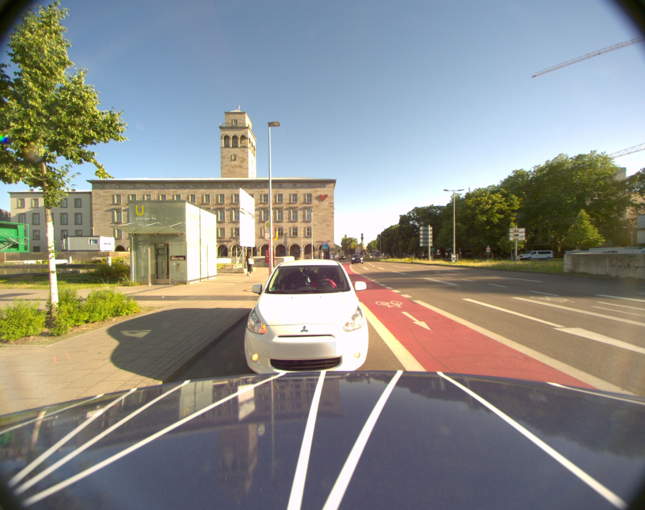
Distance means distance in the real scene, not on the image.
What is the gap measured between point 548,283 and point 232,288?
14.9 metres

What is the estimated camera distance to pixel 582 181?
53988mm

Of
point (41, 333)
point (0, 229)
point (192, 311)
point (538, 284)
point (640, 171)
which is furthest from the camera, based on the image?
point (640, 171)

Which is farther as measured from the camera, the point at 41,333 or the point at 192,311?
the point at 192,311

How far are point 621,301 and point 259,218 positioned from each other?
55.9 m

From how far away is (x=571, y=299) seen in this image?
287 inches

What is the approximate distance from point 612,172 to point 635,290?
87.7 m

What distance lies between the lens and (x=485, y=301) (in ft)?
24.2

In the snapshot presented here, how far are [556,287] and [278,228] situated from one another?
169ft

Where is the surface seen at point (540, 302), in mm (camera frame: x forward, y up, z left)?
(6929, -1389, -6618)

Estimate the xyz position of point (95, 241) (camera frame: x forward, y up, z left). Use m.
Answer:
(47.02, 3.40, 47.37)

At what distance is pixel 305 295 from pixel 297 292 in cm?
71

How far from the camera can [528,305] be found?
267 inches

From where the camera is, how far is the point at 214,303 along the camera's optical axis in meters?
7.51

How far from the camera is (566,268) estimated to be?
12385mm

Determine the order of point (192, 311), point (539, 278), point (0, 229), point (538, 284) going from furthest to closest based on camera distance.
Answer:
1. point (0, 229)
2. point (539, 278)
3. point (538, 284)
4. point (192, 311)

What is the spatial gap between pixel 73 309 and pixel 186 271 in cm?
565

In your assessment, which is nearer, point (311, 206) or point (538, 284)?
point (538, 284)

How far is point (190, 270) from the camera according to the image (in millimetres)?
11713

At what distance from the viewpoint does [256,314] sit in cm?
309

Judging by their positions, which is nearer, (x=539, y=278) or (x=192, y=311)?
(x=192, y=311)

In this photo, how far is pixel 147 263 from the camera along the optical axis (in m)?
11.3

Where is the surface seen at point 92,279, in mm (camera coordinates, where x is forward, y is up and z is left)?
(13322, -1260, 13625)
